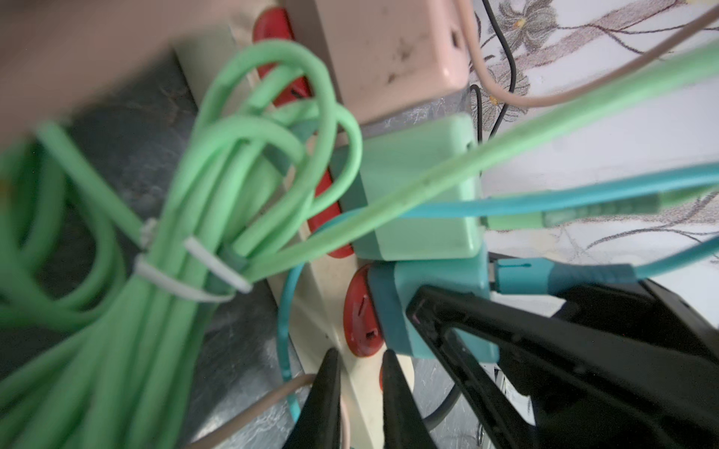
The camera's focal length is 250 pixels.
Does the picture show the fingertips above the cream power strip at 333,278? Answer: no
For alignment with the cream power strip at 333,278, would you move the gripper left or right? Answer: left
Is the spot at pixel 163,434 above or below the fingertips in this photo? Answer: below
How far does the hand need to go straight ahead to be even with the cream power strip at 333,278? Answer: 0.017 m
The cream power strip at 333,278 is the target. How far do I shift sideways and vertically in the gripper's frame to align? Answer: left by 0.013 m, up by 0.025 m
